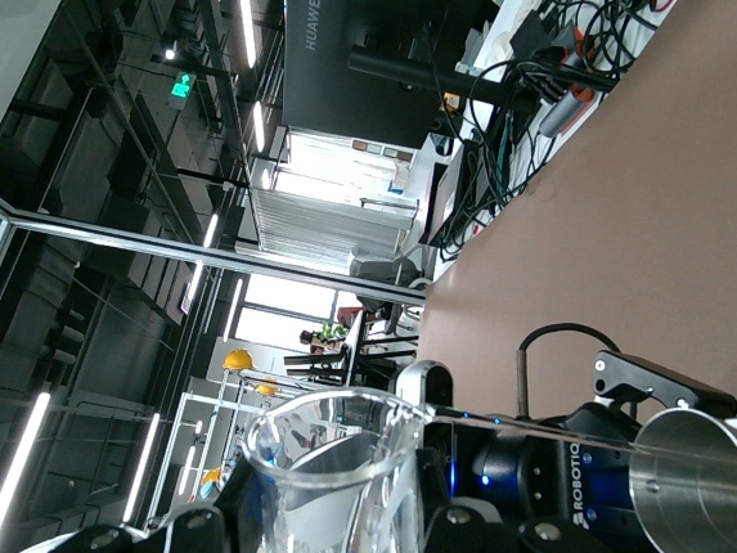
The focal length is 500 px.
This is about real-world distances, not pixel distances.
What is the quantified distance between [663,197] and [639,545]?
31.6 centimetres

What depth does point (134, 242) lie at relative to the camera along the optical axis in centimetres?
135.5

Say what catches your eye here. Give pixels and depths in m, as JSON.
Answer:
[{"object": "cup", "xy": [332, 486], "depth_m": 0.127}, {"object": "measure", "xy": [700, 491], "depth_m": 0.165}]

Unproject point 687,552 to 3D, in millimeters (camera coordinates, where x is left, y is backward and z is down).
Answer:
(-103, -156, 89)

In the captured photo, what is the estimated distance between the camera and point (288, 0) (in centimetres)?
85.3

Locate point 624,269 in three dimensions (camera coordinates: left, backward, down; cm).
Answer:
(-24.7, -47.6, -0.7)

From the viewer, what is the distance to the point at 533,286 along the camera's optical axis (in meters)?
0.688

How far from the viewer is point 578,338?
0.534m

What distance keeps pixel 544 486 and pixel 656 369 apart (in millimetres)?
86

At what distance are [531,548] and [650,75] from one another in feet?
1.770

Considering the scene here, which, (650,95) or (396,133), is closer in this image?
(650,95)

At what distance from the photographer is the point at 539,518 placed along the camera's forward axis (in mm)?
113

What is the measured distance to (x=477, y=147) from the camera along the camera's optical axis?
3.481 feet

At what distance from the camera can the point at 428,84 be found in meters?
0.862

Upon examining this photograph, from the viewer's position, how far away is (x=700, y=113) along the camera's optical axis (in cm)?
41.4

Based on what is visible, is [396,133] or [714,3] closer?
[714,3]

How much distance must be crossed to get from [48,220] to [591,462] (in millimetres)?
1481

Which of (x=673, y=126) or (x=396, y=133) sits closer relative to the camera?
(x=673, y=126)
